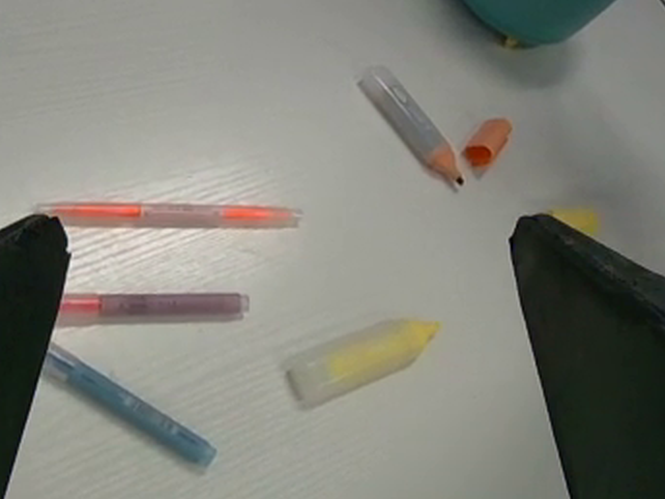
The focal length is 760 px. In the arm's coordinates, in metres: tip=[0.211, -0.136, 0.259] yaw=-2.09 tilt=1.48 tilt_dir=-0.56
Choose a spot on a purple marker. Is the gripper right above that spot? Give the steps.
Purple marker: pixel (103, 308)
Spot straight below the gripper: (75, 463)
Offset right in the picture ≈ 0.000 m
Offset up in the picture ≈ 0.072 m
Picture right, in the arm's axes = (cos(yaw), sin(yaw)) = (cos(-2.09), sin(-2.09)) = (-0.496, -0.868)
Picture up, in the arm's axes = (-sin(yaw), cos(yaw)) = (0.868, -0.496)
Move = offset right * picture right + offset up * picture up = 0.000 * (-0.496, -0.868) + 0.072 * (0.868, -0.496) = (0.062, -0.036) m
Target = tip + move = (0.211, -0.136) + (0.062, -0.036) = (0.273, -0.172) m
Length of the move = sqrt(0.062^2 + (-0.036)^2) = 0.072 m
Lined up (within 0.02 m)? 0.072 >= 0.02, so no
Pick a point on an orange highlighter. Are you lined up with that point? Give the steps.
Orange highlighter: pixel (377, 82)
Spot straight below the gripper: (75, 463)
Offset right in the picture ≈ 0.169 m
Offset up in the picture ≈ 0.271 m
Picture right, in the arm's axes = (cos(yaw), sin(yaw)) = (cos(-2.09), sin(-2.09)) = (-0.496, -0.868)
Picture up, in the arm's axes = (-sin(yaw), cos(yaw)) = (0.868, -0.496)
Move = offset right * picture right + offset up * picture up = 0.169 * (-0.496, -0.868) + 0.271 * (0.868, -0.496) = (0.151, -0.281) m
Target = tip + move = (0.211, -0.136) + (0.151, -0.281) = (0.362, -0.417) m
Length of the move = sqrt(0.151^2 + (-0.281)^2) = 0.319 m
Lined up (within 0.02 m)? 0.319 >= 0.02, so no
